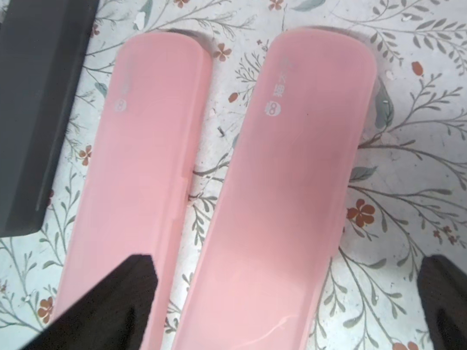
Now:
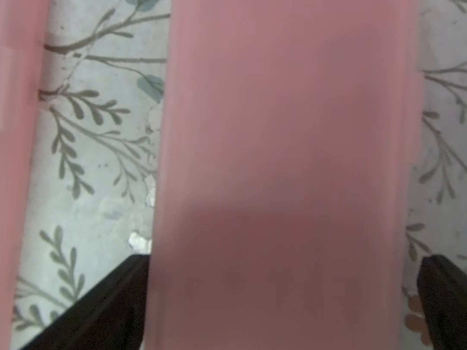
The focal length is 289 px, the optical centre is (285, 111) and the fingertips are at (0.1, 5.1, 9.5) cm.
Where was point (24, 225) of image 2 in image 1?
[175, 270]
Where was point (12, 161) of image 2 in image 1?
[175, 234]
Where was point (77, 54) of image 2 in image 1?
[208, 176]
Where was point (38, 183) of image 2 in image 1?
[183, 246]
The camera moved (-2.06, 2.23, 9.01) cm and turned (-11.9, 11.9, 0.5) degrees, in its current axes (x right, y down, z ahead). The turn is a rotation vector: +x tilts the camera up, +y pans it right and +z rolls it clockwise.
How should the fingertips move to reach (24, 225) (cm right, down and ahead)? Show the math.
In image 1: (175, 270)
Lens distortion: small
With the camera's turn undone = (175, 270) rotated by (11.9, -11.9, -0.5) degrees = (115, 212)
Disparity in x = 115 - 24 = 91 px
Pixels from centre = 115 - 285 = -170 px
Depth = (focal length * move right - pixels from centre * move ahead) / disparity = (289 * (-2.06) - (-170) * 9.01) / 91 = (-595.34 - (-1531.7)) / 91 = 936.36 / 91 = 10.3 cm
Right of the camera ≈ -9.3 cm
Down from the camera ≈ 3.8 cm
From the fingertips = (right, down, depth) - fingertips = (-9.3, 3.8, 10.3) - (0.1, 5.1, 9.5) = (-9.4, -1.3, 0.8) cm
Between the fingers? no
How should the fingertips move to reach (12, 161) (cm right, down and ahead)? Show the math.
In image 1: (175, 234)
Lens distortion: small
With the camera's turn undone = (175, 234) rotated by (11.9, -11.9, -0.5) degrees = (111, 178)
Disparity in x = 111 - 12 = 99 px
Pixels from centre = 111 - 285 = -174 px
Depth = (focal length * move right - pixels from centre * move ahead) / disparity = (289 * (-2.06) - (-174) * 9.01) / 99 = (-595.34 - (-1567.74)) / 99 = 972.4 / 99 = 9.8 cm
Right of the camera = (x - centre x) * depth / focal length = (12 - 285) * 9.8 / 289 = -9.3 cm
Down from the camera = (y - centre y) * depth / focal length = (161 - 111) * 9.8 / 289 = 1.7 cm
From the fingertips = (right, down, depth) - fingertips = (-9.3, 1.7, 9.8) - (0.1, 5.1, 9.5) = (-9.4, -3.4, 0.3) cm
Between the fingers? no
